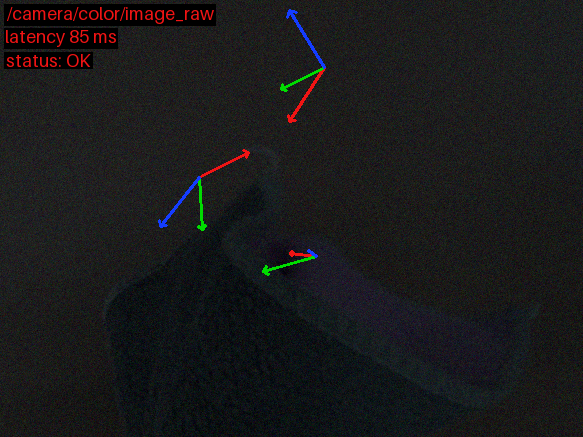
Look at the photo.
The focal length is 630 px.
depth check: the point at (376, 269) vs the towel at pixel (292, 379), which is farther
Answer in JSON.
{"estimate": "point at (376, 269)"}

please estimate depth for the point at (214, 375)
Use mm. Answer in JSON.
{"estimate_mm": 124}

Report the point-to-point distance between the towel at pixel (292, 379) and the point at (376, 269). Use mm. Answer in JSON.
{"estimate_mm": 374}

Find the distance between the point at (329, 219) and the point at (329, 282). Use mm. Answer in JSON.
{"estimate_mm": 344}

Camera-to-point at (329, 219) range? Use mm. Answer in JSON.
{"estimate_mm": 490}

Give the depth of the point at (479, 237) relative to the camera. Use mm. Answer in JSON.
{"estimate_mm": 471}

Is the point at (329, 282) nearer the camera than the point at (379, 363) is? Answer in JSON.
{"estimate": false}

